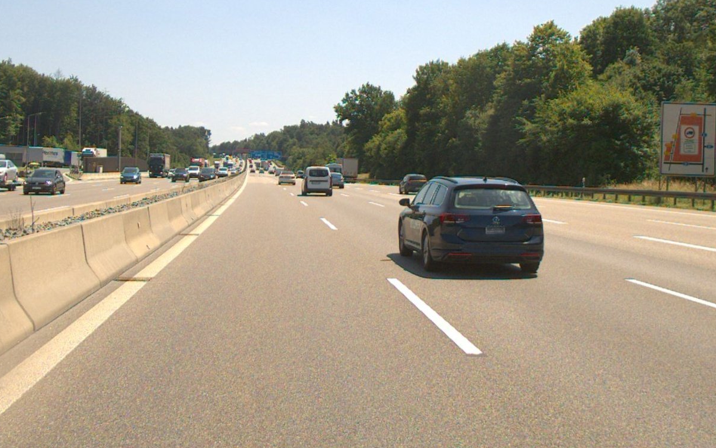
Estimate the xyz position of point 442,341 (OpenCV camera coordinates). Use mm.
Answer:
(776, 1033, 9052)

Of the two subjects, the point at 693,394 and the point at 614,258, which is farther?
the point at 614,258

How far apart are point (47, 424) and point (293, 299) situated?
19.9 feet

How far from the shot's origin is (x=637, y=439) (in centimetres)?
583

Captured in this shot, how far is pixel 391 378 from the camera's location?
24.0ft

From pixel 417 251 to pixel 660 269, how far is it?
156 inches

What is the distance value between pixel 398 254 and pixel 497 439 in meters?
12.8

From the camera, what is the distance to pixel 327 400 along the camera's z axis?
21.7 feet

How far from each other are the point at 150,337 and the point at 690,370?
15.5 ft

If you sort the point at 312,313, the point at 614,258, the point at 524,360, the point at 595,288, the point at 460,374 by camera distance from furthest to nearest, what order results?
the point at 614,258 > the point at 595,288 > the point at 312,313 > the point at 524,360 > the point at 460,374

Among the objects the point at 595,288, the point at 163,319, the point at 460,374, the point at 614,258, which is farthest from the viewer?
the point at 614,258

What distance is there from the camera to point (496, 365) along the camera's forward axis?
7.88m

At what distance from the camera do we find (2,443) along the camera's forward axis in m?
5.39

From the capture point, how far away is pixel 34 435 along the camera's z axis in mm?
5675

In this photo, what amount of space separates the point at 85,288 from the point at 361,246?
9.34 meters

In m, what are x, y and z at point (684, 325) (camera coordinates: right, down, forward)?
(3.36, 0.99, 10.27)

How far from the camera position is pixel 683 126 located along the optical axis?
170 feet

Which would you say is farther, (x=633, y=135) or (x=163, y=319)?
(x=633, y=135)

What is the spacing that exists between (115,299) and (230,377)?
4683mm

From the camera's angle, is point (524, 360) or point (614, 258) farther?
point (614, 258)

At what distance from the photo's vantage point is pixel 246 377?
23.8 feet

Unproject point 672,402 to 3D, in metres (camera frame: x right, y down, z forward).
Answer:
(2.15, 1.16, 6.82)

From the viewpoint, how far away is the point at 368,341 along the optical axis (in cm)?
896
